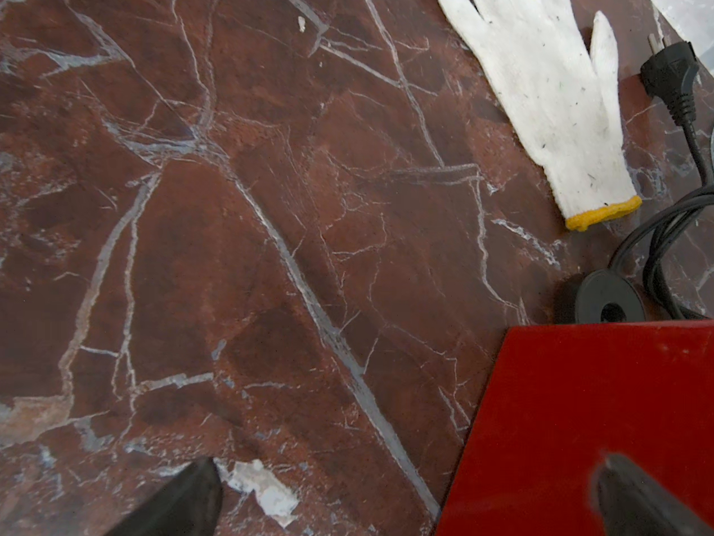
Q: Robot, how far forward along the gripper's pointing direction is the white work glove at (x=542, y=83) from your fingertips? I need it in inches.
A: 8.5 inches more.
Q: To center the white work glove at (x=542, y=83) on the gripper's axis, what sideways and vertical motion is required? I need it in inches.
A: Translate 3.6 inches right and 2.9 inches up.
